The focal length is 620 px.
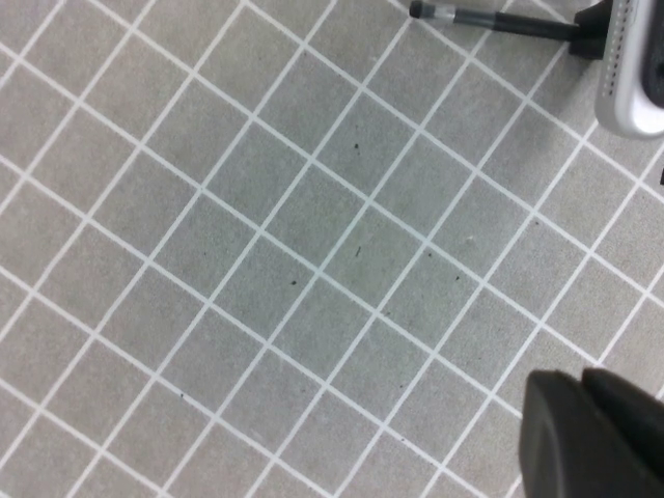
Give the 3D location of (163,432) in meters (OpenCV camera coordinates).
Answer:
(-0.085, 0.090, 0.322)

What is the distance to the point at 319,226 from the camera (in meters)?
0.333

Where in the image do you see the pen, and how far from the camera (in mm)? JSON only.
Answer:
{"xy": [498, 21], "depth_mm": 340}

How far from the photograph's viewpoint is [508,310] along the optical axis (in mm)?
338

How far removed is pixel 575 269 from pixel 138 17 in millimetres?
268

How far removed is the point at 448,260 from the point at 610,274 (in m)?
0.089

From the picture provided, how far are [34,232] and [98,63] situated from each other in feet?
0.307

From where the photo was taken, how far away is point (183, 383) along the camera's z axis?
1.063ft

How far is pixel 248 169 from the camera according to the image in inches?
13.04

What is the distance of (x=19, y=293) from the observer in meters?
0.320

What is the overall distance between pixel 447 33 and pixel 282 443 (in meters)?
0.236

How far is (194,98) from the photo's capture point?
33.1cm

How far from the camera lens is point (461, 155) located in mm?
340

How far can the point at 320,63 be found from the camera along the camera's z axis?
337 millimetres

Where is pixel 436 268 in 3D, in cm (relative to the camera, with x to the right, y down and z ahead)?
(5.8, 0.6, 33.6)
